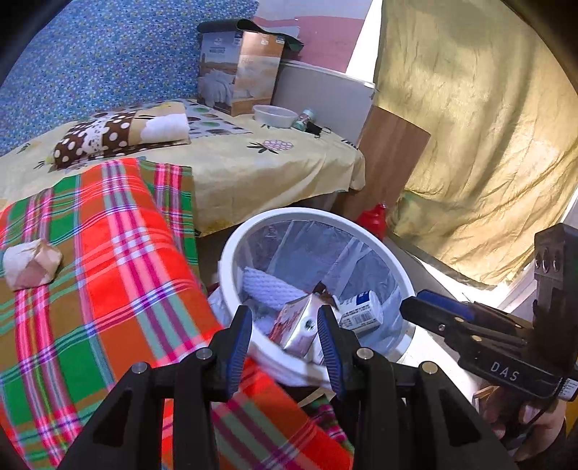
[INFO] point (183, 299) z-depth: 17.0 centimetres
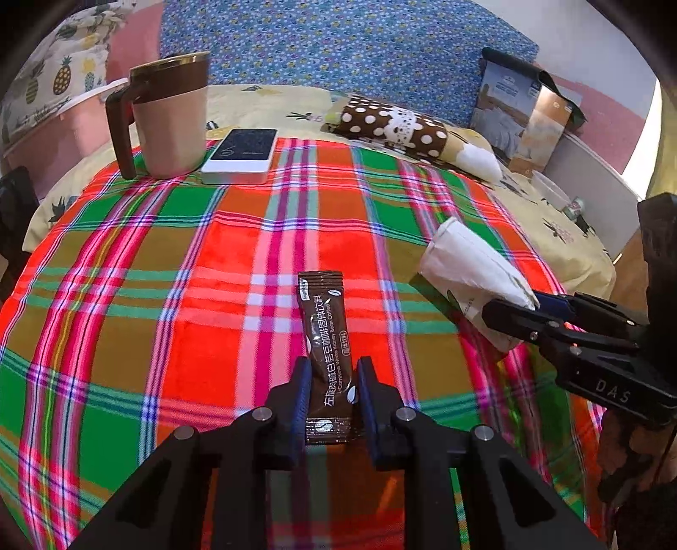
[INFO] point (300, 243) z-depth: 17.7 centimetres
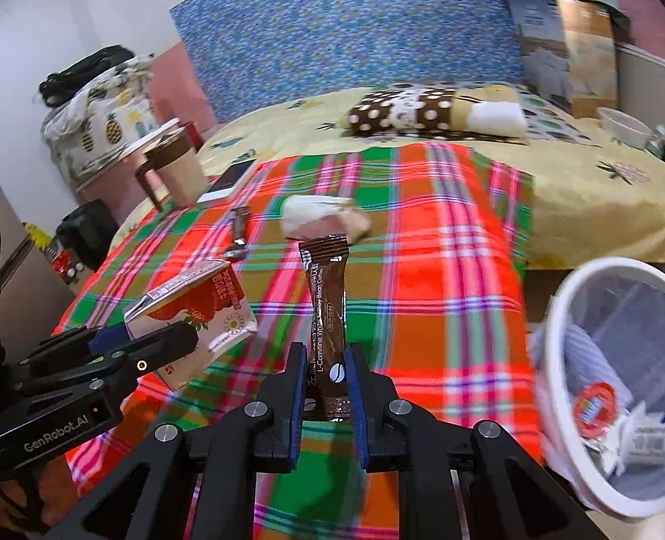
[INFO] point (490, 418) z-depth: 13.7 centimetres
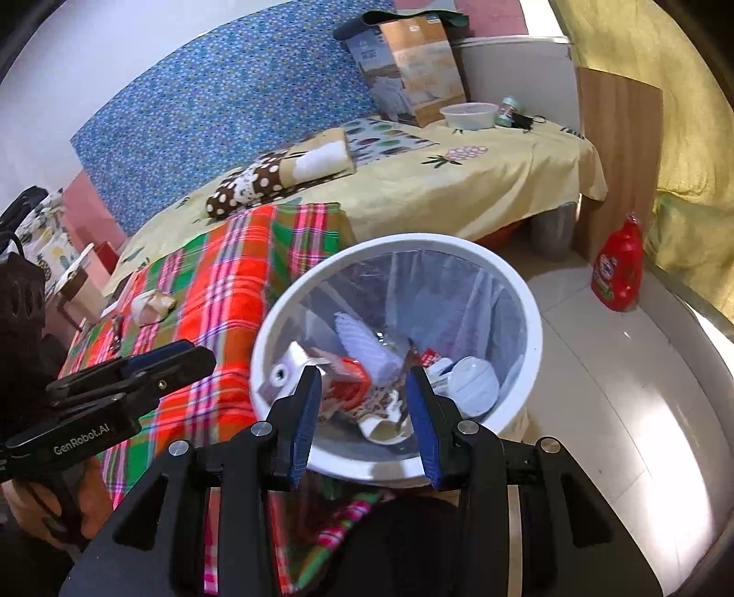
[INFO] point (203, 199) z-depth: 107.5 centimetres
